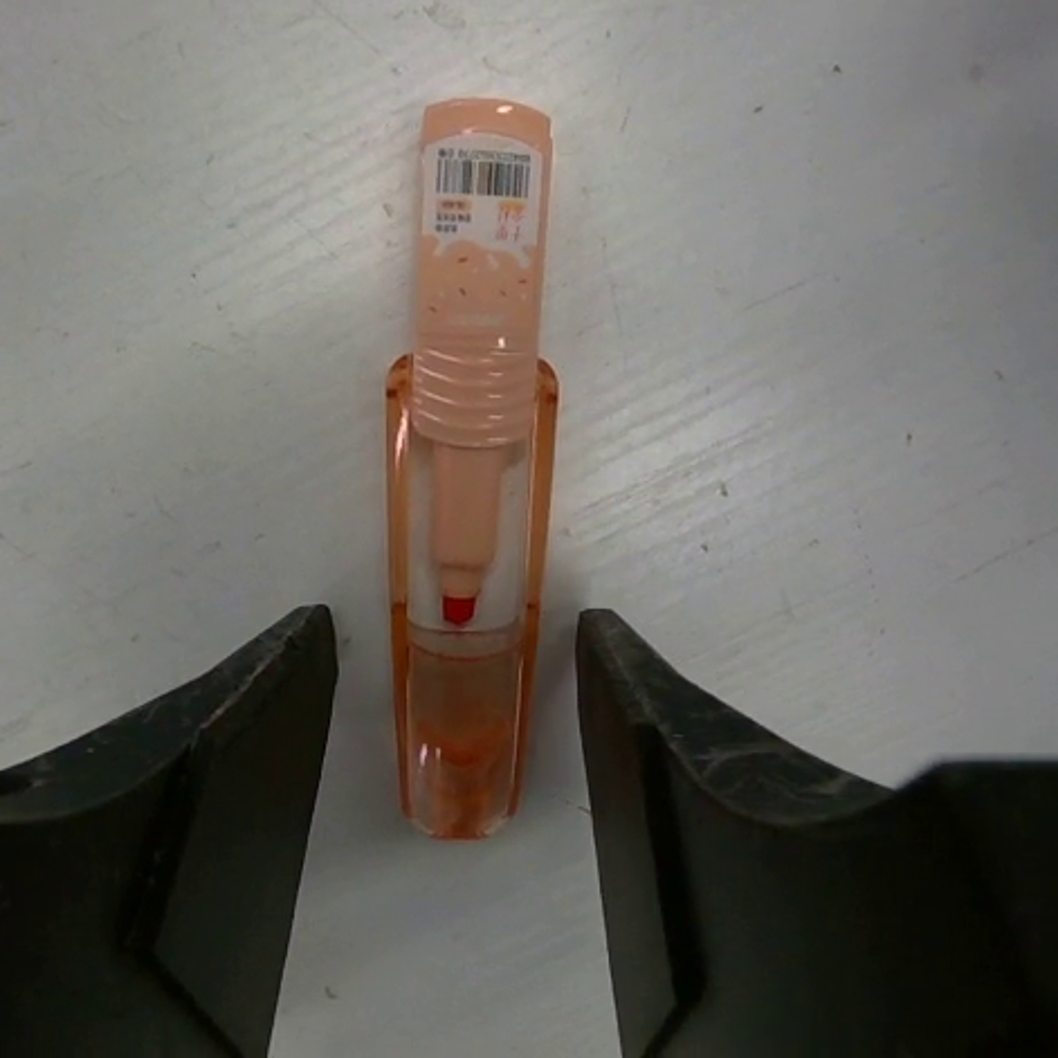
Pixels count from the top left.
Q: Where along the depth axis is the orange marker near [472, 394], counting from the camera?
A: 13.2 cm.
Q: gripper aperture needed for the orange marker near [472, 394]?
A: 2.7 cm.
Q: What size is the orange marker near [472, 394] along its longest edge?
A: 11.9 cm.
